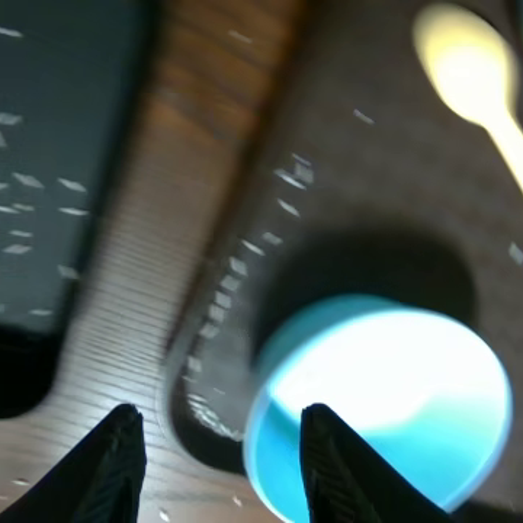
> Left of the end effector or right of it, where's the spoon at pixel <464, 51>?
Right!
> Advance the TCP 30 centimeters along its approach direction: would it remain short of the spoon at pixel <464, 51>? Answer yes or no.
no
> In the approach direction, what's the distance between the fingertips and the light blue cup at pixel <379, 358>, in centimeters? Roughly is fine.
Close to 13 centimeters.
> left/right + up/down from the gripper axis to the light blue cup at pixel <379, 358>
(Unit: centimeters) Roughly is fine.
The gripper should go 9 centimeters to the right and 8 centimeters down.
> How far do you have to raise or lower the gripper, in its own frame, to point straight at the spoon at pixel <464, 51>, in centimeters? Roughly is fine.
The TCP, moving up or down in the gripper's own frame to center on the spoon at pixel <464, 51>, needs to go 7 centimeters up.
